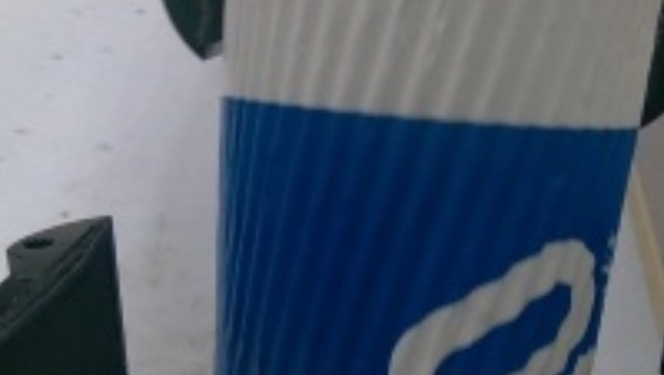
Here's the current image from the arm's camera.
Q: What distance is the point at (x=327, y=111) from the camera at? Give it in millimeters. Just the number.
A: 84
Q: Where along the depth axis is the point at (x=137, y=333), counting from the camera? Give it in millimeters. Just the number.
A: 219
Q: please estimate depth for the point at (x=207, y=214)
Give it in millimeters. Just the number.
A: 249
